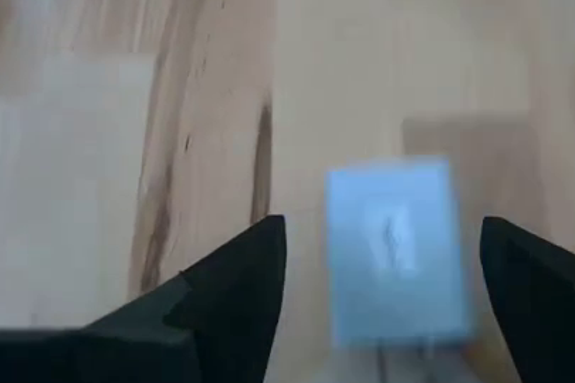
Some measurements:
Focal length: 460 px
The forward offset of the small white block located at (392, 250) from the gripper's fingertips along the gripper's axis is 0.008 m.
